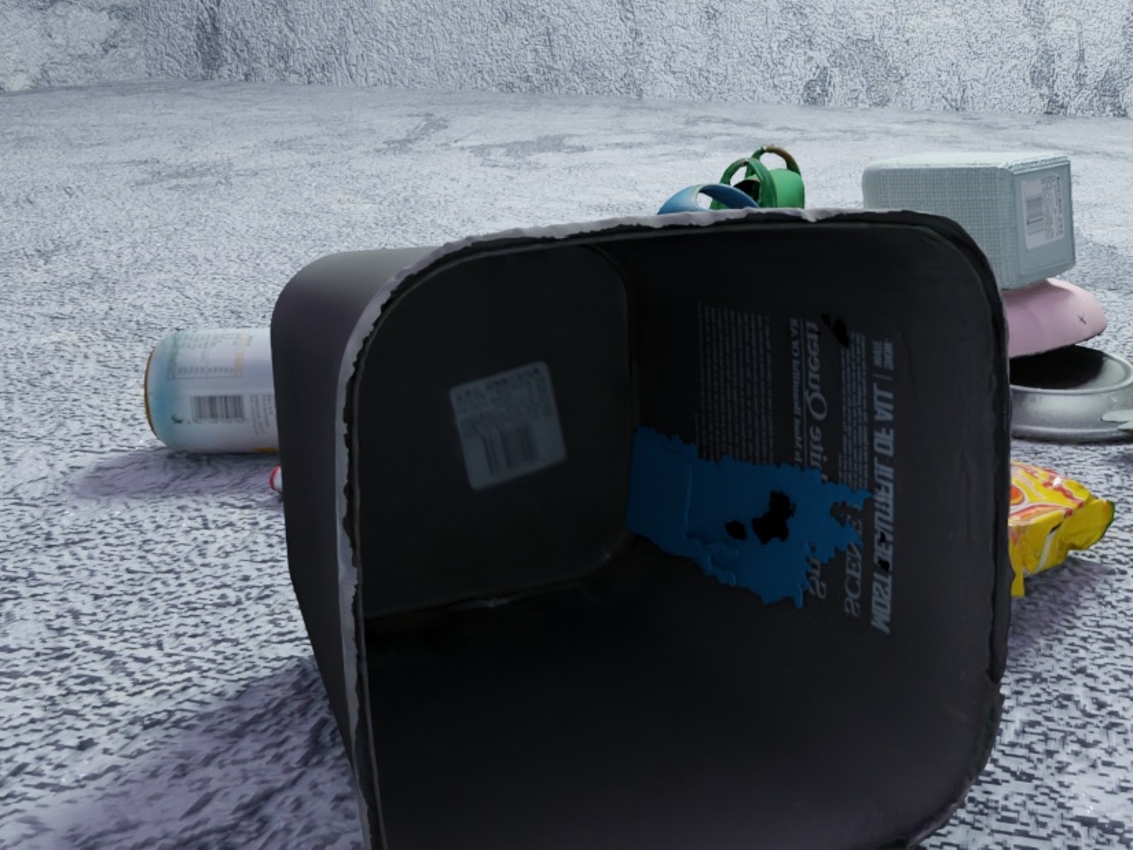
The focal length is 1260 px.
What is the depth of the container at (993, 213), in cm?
82.7
